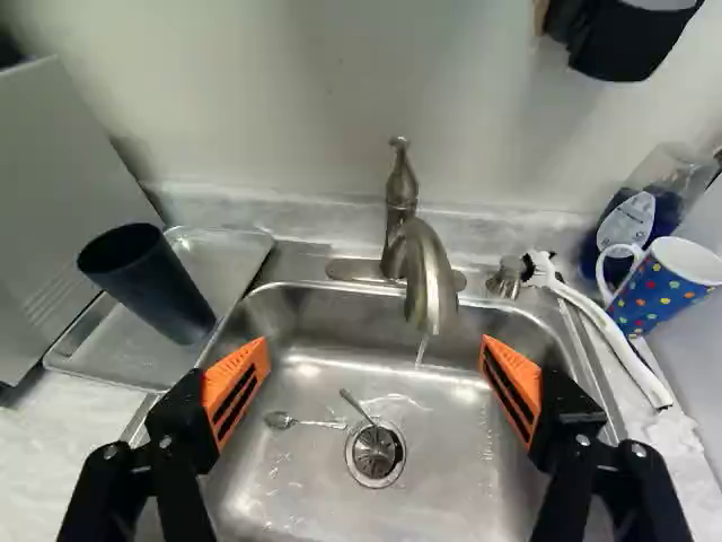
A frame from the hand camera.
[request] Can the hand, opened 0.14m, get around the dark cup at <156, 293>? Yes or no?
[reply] yes
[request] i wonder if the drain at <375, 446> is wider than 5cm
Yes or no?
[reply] yes
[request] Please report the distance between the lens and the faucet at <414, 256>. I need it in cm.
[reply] 25.8cm
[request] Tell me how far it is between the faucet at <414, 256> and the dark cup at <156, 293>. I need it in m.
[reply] 0.309m
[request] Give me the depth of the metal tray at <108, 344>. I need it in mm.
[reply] 414mm
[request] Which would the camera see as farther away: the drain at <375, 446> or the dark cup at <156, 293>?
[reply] the drain
